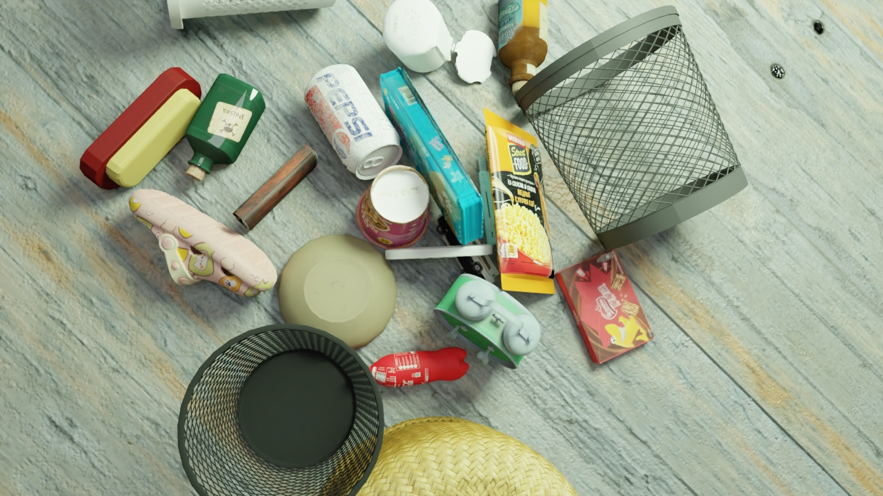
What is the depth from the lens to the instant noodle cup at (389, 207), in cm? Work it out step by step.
Edges: (393, 165), (393, 248)
Real span parallel to the image plane ≈ 10.4 cm
Span in the image = 248 - 165 = 83 px
Focal length ≈ 630 px
Depth = focal length · real span / span in the image = 630 · 10.4 / 83 = 78.9 cm
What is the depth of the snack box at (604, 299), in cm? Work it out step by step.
Edges: (584, 259), (625, 352)
Real span parallel to the image plane ≈ 13.7 cm
Span in the image = √((625 - 584)² + (352 - 259)²) = 102 px
Depth = focal length · real span / span in the image = 630 · 13.7 / 102 = 84.6 cm
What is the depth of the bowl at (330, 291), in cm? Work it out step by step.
Edges: (278, 291), (397, 291)
Real span parallel to the image plane ≈ 14.8 cm
Span in the image = 397 - 278 = 119 px
Depth = focal length · real span / span in the image = 630 · 14.8 / 119 = 78.4 cm
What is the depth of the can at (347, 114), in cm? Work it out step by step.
Edges: (320, 70), (383, 169)
Real span parallel to the image plane ≈ 14.8 cm
Span in the image = √((383 - 320)² + (169 - 70)²) = 117 px
Depth = focal length · real span / span in the image = 630 · 14.8 / 117 = 79.7 cm
